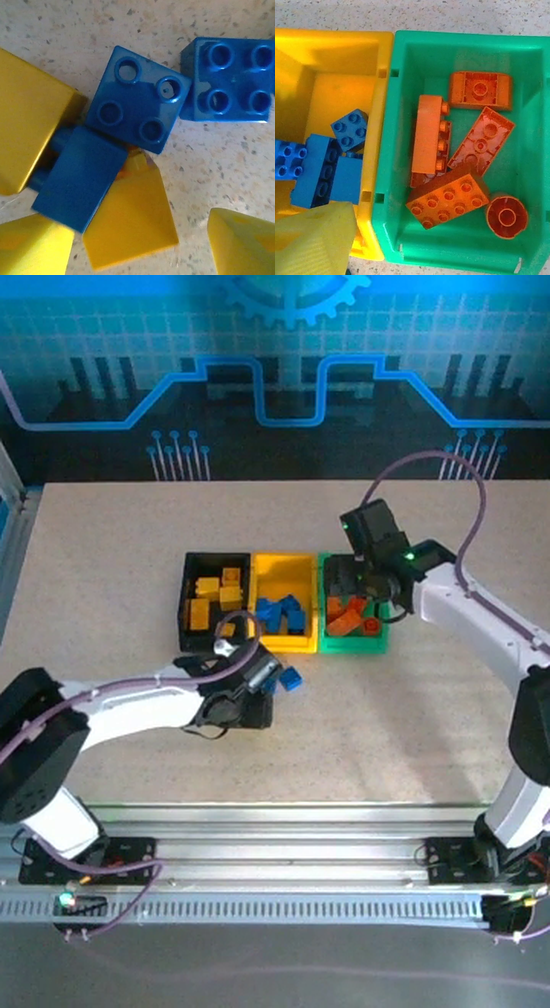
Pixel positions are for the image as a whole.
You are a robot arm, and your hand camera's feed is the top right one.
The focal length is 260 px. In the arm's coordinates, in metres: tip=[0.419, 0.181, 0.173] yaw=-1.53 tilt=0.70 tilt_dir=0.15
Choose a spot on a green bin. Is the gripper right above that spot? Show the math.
Green bin: at (474, 46)
Where the gripper would land: (464, 195)
Gap right in the picture ≈ 0.010 m
Gap up in the picture ≈ 0.108 m
Picture right, in the arm's axes = (cos(yaw), sin(yaw)) = (cos(-1.53), sin(-1.53)) = (0.041, -0.999)
Picture up, in the arm's axes = (-sin(yaw), cos(yaw)) = (0.999, 0.041)
Move = gap right · picture right + gap up · picture up = 0.010 · (0.041, -0.999) + 0.108 · (0.999, 0.041) = (0.108, -0.006) m
Target = tip + move = (0.419, 0.181) + (0.108, -0.006) = (0.527, 0.175) m
Length of the move = √(0.108² + (-0.006)²) = 0.108 m
Lined up (within 0.02 m)? 0.108 ≥ 0.02, so no
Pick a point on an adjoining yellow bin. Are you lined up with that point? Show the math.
Adjoining yellow bin: at (315, 46)
Where the gripper would land: (464, 195)
Gap right in the picture ≈ -0.120 m
Gap up in the picture ≈ 0.120 m
Picture right, in the arm's axes = (cos(yaw), sin(yaw)) = (cos(-1.53), sin(-1.53)) = (0.041, -0.999)
Picture up, in the arm's axes = (-sin(yaw), cos(yaw)) = (0.999, 0.041)
Move = gap right · picture right + gap up · picture up = -0.120 · (0.041, -0.999) + 0.120 · (0.999, 0.041) = (0.115, 0.125) m
Target = tip + move = (0.419, 0.181) + (0.115, 0.125) = (0.534, 0.306) m
Length of the move = √(0.115² + 0.125²) = 0.170 m
Lined up (within 0.02 m)? 0.170 ≥ 0.02, so no
